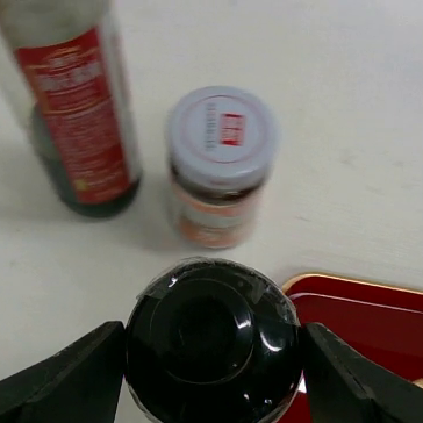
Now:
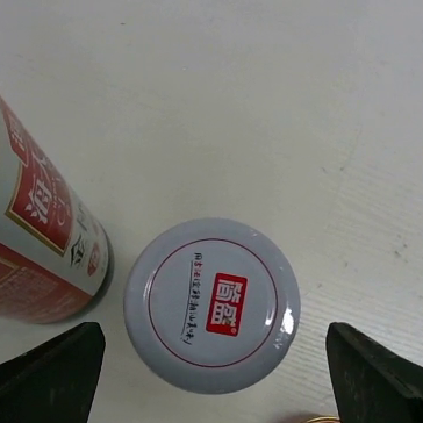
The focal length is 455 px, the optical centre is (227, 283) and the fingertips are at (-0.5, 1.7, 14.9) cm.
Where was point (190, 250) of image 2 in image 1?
[207, 102]
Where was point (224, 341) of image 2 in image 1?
[232, 148]
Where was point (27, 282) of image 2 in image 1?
[104, 119]
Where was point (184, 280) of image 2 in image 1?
[203, 117]
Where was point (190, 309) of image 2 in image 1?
[207, 133]
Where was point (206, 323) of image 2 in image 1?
[220, 140]
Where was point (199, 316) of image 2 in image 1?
[215, 136]
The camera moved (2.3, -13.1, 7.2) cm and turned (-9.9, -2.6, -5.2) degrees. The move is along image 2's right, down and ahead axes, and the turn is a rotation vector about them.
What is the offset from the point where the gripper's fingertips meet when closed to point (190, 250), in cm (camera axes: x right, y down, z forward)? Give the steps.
Match in image 1: (207, 102)
Lens distortion: small
With the camera's turn undone = (207, 102) rotated by (9.9, 2.6, 5.2) degrees = (249, 3)
Parallax in y = 3 − 250 = -247 px
Pixels from centre = 3 − 283 = -280 px
Depth = (focal length × move down − pixels from centre × move ahead) / parallax = (455 × (-13.1) − (-280) × 7.2) / (-247) = (-5960.5 − (-2016)) / (-247) = -3944.5 / (-247) = 16.0 cm
Right of the camera = (x − centre x) × depth / focal length = (190 − 227) × 16.0 / 455 = -1.3 cm
Down from the camera = (y − centre y) × depth / focal length = (250 − 283) × 16.0 / 455 = -1.2 cm
From the fingertips = (right, down, depth) − fingertips = (-1.3, -1.2, 16.0) − (-0.5, 1.7, 14.9) = (-0.8, -2.9, 1.1) cm
If I closed now, would that point be between the fingertips? no
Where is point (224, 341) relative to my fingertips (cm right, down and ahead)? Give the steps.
Match in image 1: (232, 148)
Lens distortion: small
With the camera's turn undone = (232, 148) rotated by (9.9, 2.6, 5.2) degrees = (271, 59)
Parallax in y = 59 − 341 = -282 px
Pixels from centre = 59 − 283 = -224 px
Depth = (focal length × move down − pixels from centre × move ahead) / parallax = (455 × (-13.1) − (-224) × 7.2) / (-282) = (-5960.5 − (-1612.8)) / (-282) = -4347.7 / (-282) = 15.4 cm
Right of the camera = (x − centre x) × depth / focal length = (224 − 227) × 15.4 / 455 = -0.1 cm
Down from the camera = (y − centre y) × depth / focal length = (341 − 283) × 15.4 / 455 = 2.0 cm
From the fingertips = (right, down, depth) − fingertips = (-0.1, 2.0, 15.4) − (-0.5, 1.7, 14.9) = (0.4, 0.3, 0.5) cm
If I closed now, would that point be between the fingertips? yes
